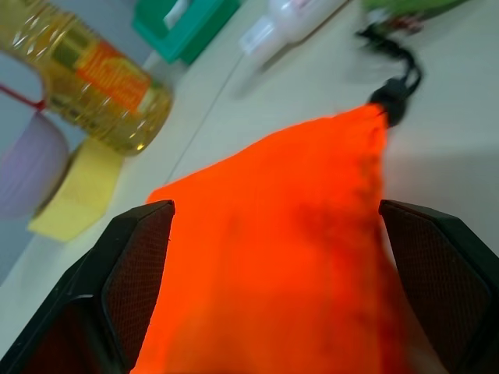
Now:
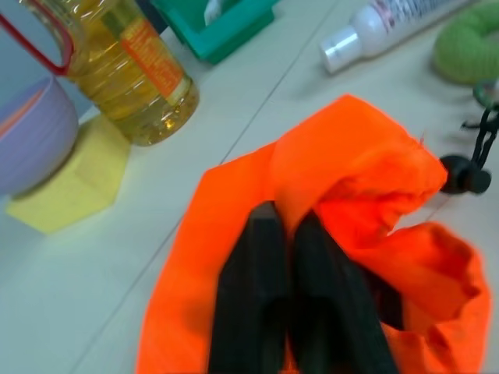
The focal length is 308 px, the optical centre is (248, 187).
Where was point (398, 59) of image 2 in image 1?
[321, 42]
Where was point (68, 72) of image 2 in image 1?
[45, 105]
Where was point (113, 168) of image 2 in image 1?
[104, 182]
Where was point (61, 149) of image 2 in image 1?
[51, 175]
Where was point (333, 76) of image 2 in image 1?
[266, 69]
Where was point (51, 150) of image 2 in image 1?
[41, 177]
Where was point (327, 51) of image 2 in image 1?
[247, 49]
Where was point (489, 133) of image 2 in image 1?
moved
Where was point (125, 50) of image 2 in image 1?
[82, 78]
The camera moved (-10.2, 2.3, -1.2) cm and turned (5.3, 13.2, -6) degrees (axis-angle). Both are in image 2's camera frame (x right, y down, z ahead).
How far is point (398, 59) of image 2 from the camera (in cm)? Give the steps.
In image 1: (321, 42)
Lens distortion: small
Corrected for the turn = (321, 42) rotated by (-5.3, -13.2, 6) degrees = (260, 84)
Disparity in x = 260 − 398 = -138 px
Pixels from centre = 260 − 248 = 12 px
Depth = (focal length × move right − pixels from centre × move ahead) / disparity = (308 × (-10.2) − 12 × (-1.2)) / (-138) = (-3141.6 − (-14.4)) / (-138) = -3127.2 / (-138) = 22.7 cm
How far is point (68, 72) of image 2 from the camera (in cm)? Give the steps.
In image 1: (45, 105)
Lens distortion: small
Corrected for the turn = (45, 105) rotated by (-5.3, -13.2, 6) degrees = (-58, 93)
Disparity in x = -58 − 68 = -126 px
Pixels from centre = -58 − 248 = -306 px
Depth = (focal length × move right − pixels from centre × move ahead) / disparity = (308 × (-10.2) − (-306) × (-1.2)) / (-126) = (-3141.6 − 367.2) / (-126) = -3508.8 / (-126) = 27.8 cm
